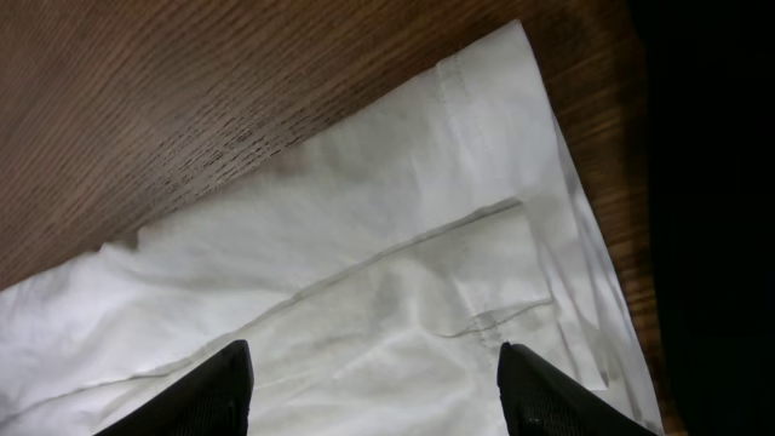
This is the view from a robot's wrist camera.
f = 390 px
Operator: Fingertips to the white fabric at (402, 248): how far?
[A] 25 millimetres
[B] 12 millimetres
[C] 50 millimetres
Robot: [C] 50 millimetres
